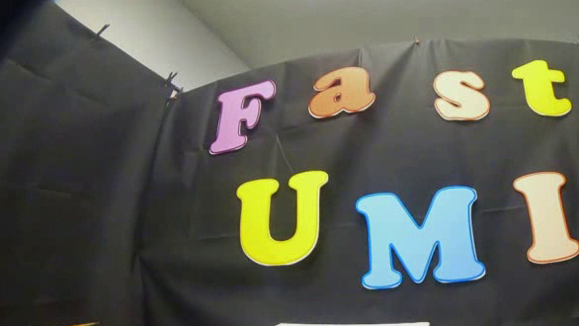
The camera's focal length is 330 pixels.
The actual distance between the surface at (276, 139) and the surface at (282, 182) is close to 18.2 centimetres.
Of the surface at (276, 139) and the surface at (411, 20), the camera is closer to the surface at (276, 139).
From where the picture was taken, the surface at (550, 124) is about 72.8 centimetres away.
